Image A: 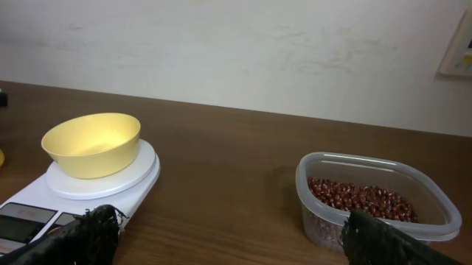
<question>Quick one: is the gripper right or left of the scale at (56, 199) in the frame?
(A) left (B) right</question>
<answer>B</answer>
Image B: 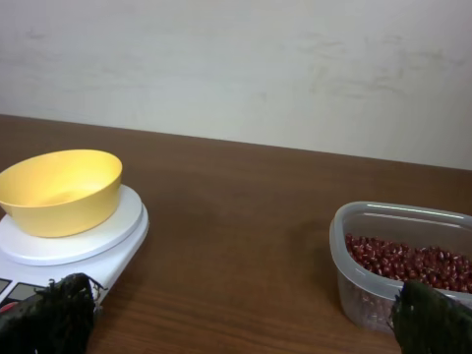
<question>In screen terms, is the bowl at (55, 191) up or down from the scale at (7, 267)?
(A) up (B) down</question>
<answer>A</answer>
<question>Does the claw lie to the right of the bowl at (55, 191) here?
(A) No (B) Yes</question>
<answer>B</answer>
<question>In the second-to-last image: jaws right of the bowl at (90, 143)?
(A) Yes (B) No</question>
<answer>A</answer>
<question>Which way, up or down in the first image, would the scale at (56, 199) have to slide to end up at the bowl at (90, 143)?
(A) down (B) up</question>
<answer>B</answer>
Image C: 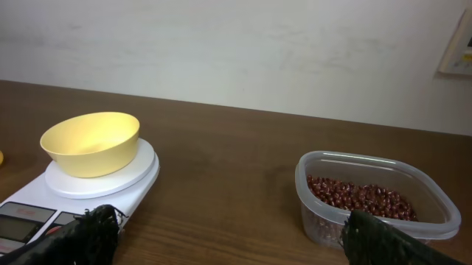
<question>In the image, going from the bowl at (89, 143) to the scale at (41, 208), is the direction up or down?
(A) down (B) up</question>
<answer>A</answer>
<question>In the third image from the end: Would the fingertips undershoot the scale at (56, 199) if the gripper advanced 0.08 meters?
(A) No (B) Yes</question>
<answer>B</answer>
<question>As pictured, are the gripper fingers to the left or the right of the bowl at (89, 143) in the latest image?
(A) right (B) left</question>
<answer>A</answer>
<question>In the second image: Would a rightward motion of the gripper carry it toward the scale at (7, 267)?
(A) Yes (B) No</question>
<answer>B</answer>
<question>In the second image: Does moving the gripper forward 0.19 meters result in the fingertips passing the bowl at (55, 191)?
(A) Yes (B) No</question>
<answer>B</answer>
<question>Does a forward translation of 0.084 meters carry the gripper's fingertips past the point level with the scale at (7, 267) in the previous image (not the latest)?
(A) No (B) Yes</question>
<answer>A</answer>
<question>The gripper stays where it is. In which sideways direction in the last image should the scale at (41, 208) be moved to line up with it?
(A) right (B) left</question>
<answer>A</answer>
